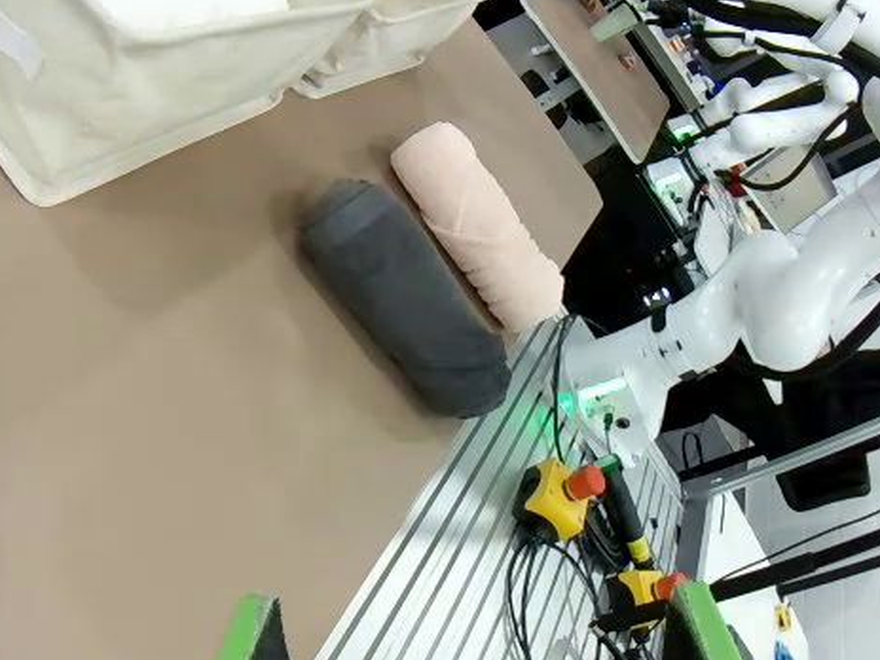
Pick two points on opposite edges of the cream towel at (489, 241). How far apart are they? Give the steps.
Real size ≈ 21.4 cm
Edge pixels: (414, 133), (543, 318)
Size in pixels = √((543 - 414)² + (318 - 133)²) = 226 px
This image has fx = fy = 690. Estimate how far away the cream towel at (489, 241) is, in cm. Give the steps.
Distance from the camera = focal length × real size / size in pixels = 690 × 21.4 / 226 = 65.3 cm
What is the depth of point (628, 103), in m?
1.993
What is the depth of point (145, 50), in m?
0.285
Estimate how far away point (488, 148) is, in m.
0.829
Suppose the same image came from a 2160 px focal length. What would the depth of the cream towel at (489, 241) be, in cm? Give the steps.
Distance from the camera = focal length × real size / size in pixels = 2160 × 21.4 / 226 = 204.5 cm
